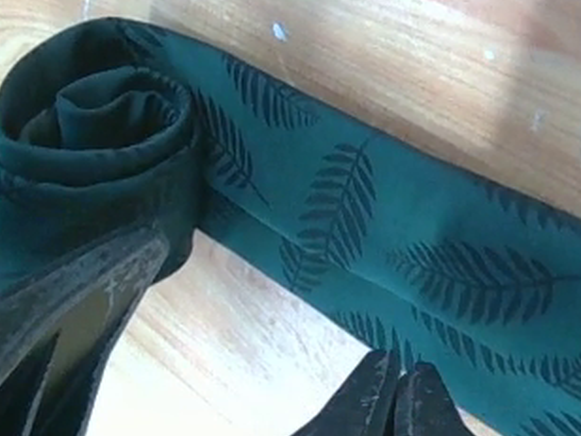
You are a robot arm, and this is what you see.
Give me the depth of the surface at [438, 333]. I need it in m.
0.163 meters
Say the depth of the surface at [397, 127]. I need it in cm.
16.6 centimeters
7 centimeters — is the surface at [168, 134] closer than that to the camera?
Nope
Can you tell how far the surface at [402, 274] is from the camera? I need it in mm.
163 millimeters
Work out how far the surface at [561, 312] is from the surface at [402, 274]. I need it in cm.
3.6 centimeters
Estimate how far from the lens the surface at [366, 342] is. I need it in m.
0.184 meters
